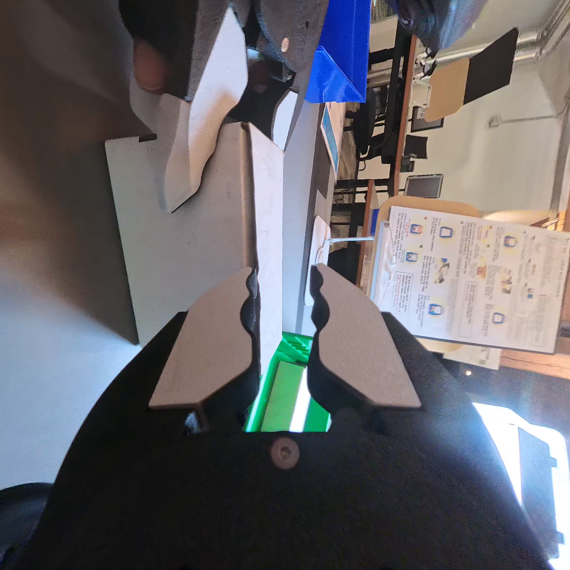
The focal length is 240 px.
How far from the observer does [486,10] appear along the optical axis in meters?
3.42

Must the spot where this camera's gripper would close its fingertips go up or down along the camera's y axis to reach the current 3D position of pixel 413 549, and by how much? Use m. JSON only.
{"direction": "down", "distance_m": 0.051}

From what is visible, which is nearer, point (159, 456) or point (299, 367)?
point (159, 456)

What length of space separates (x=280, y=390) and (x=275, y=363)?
0.164ft

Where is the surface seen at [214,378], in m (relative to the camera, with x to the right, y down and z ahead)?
(-0.020, 0.027, 0.069)

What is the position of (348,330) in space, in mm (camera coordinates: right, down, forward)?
(22, 16, 85)

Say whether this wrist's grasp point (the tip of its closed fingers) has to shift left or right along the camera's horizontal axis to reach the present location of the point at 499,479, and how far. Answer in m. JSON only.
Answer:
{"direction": "right", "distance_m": 0.045}

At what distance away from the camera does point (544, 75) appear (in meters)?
3.54

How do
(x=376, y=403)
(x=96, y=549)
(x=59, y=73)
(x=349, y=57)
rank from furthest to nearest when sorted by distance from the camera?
(x=349, y=57)
(x=59, y=73)
(x=376, y=403)
(x=96, y=549)

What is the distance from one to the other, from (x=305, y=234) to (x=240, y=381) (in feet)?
1.61

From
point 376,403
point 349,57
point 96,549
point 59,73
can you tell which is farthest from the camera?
point 349,57

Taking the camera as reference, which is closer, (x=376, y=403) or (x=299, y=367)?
(x=376, y=403)

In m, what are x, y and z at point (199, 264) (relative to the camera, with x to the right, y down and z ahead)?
(-0.054, -0.013, 0.151)

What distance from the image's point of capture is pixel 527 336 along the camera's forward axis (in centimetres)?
55.7

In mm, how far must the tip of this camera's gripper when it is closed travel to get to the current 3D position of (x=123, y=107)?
164

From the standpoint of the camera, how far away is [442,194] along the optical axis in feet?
13.36

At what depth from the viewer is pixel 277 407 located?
0.44m

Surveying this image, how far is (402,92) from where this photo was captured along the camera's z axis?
168.1 centimetres

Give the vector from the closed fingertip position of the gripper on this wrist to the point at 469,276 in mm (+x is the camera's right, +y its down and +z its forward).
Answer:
(420, -10, 399)

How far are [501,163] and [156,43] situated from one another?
5350mm

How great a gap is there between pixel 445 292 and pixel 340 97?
17.88 inches

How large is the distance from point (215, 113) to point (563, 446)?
69.8 cm

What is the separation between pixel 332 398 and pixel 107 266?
17.9 cm

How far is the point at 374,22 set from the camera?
4.08m

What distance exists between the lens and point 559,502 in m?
0.39

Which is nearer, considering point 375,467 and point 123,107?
point 375,467

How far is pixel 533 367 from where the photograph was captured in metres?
2.21
